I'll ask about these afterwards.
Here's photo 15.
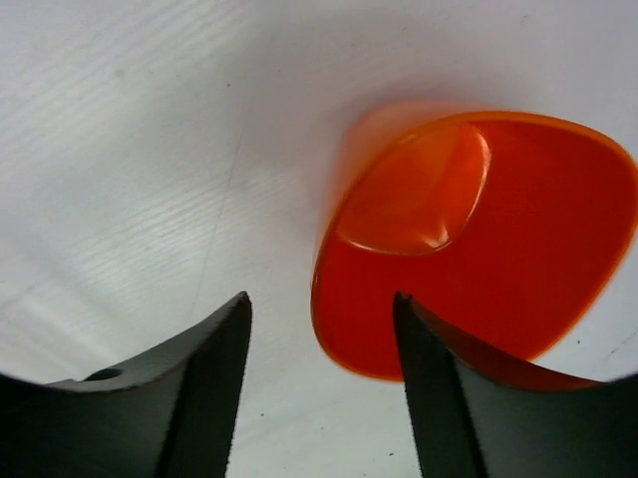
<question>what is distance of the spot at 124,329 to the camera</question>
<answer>21.9 centimeters.</answer>
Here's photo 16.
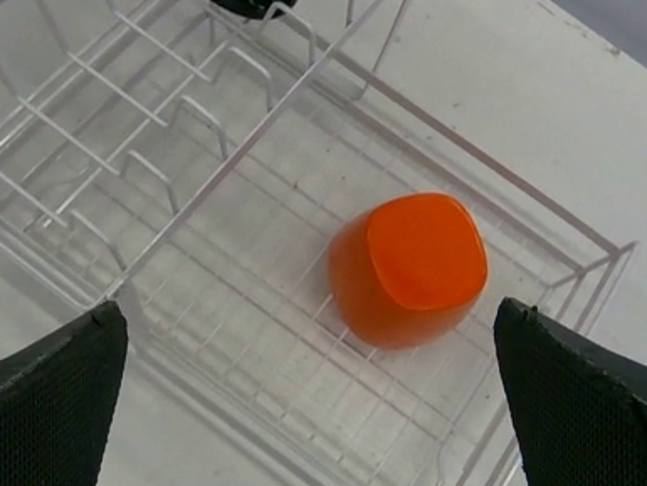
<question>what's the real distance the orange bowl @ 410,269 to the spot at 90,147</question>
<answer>30.6 centimeters.</answer>
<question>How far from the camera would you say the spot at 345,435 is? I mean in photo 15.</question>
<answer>30.5 centimeters.</answer>
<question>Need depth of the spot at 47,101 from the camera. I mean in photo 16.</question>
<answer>57.0 centimeters.</answer>
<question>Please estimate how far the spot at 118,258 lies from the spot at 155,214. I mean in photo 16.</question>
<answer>5.1 centimeters.</answer>
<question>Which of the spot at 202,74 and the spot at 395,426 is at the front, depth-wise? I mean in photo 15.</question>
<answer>The spot at 202,74.</answer>
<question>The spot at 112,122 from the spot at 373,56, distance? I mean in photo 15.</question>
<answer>11.0 centimeters.</answer>
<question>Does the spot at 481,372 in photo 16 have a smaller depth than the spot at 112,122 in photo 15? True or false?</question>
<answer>False.</answer>
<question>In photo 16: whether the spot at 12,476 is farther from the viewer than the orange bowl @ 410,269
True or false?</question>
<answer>False.</answer>
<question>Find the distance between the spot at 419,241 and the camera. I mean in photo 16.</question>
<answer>46.7 centimeters.</answer>
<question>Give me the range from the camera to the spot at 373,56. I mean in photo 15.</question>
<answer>16.0 centimeters.</answer>
